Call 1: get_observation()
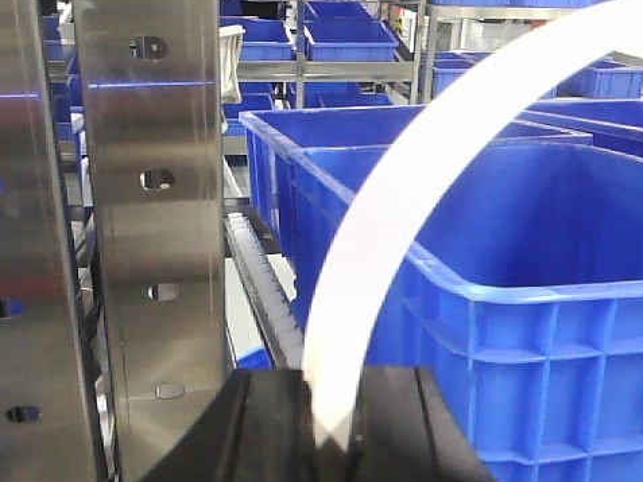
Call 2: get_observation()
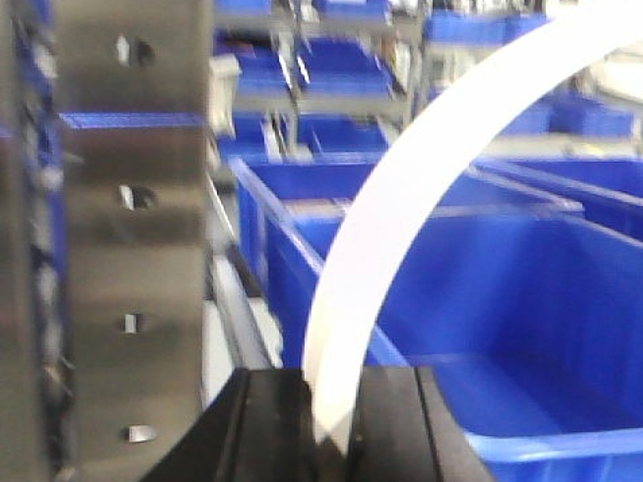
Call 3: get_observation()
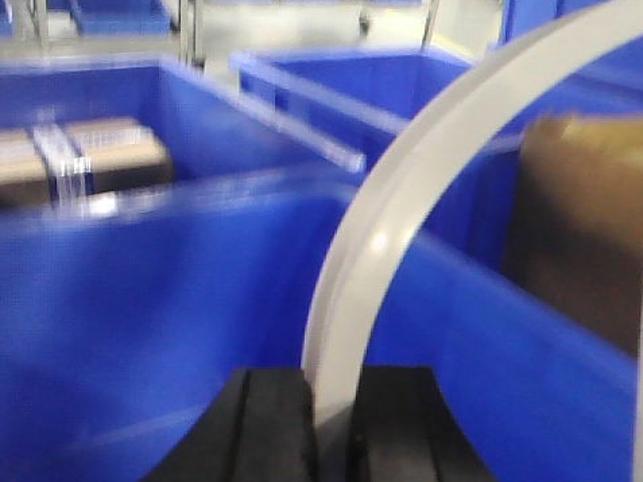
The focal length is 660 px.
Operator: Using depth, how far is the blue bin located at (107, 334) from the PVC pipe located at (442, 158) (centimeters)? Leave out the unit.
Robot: 36.2
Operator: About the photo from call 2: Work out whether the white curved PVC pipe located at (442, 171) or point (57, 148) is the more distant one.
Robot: point (57, 148)
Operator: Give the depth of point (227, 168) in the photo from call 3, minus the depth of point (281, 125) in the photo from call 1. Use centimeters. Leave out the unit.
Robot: -39.1
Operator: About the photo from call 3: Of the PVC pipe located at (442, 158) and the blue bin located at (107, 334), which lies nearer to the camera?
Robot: PVC pipe
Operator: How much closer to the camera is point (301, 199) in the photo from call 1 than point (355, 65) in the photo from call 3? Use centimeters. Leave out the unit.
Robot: 39.6
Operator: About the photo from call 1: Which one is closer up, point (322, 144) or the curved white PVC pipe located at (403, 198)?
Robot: curved white PVC pipe located at (403, 198)
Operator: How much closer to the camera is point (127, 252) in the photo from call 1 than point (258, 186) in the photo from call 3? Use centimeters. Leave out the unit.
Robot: 21.4
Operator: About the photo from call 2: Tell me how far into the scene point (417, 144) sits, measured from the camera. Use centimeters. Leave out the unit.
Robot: 10.8
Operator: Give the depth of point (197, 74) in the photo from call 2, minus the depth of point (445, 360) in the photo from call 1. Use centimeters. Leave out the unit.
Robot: -7.7
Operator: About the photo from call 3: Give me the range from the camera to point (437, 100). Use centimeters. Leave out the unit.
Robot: 11.3
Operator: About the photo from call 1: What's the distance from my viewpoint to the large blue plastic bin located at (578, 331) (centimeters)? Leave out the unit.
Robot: 27.2
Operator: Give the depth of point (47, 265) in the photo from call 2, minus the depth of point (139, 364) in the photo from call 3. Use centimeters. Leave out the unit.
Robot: -21.7
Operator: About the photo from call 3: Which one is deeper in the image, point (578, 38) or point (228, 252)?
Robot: point (228, 252)
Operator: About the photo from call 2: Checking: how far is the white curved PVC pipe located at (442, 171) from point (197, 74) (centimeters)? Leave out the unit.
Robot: 13.3
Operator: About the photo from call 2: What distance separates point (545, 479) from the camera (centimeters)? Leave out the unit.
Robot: 26.1
